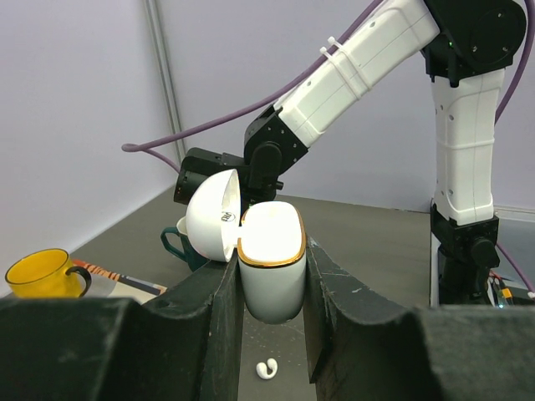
Prompt: The lid near [214, 208] sideways from the fingers: how far? Reply in plain English.
Response: From here, 21 mm left.

Prompt: In this image, is the charging case near [270, 240] less than 14 mm from the tips of the fingers?
Response: no

